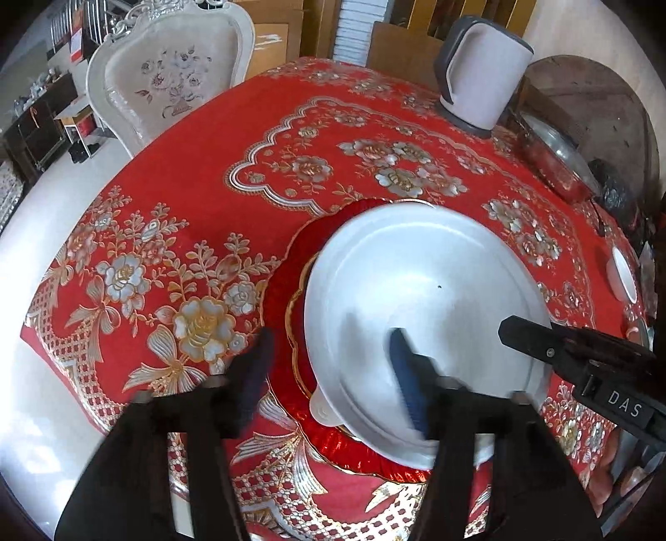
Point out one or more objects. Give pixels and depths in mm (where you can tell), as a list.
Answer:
- small white dish (622,274)
- white chair (166,79)
- white kettle (478,79): 305 mm
- large white plate (424,308): 168 mm
- lidded steel pot (558,158)

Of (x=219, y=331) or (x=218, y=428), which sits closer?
(x=218, y=428)

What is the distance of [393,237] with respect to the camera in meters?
0.149

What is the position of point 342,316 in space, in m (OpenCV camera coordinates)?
(0.007, 0.024, 0.138)

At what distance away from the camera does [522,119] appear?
0.345 m

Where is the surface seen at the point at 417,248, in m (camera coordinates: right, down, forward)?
(0.056, -0.016, 0.158)

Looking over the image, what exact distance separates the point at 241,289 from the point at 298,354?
3.32 inches

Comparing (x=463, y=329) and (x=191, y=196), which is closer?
(x=463, y=329)

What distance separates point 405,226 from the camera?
149 millimetres

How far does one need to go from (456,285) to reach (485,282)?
0.072 ft

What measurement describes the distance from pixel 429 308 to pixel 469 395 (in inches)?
4.11

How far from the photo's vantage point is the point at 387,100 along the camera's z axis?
0.400 meters

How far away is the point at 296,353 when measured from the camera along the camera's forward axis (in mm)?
134

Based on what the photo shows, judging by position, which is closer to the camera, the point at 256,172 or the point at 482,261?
the point at 482,261

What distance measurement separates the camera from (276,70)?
436mm

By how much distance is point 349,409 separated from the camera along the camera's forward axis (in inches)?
3.87

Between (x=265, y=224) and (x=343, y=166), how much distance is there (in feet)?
0.393

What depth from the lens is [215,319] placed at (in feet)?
0.583
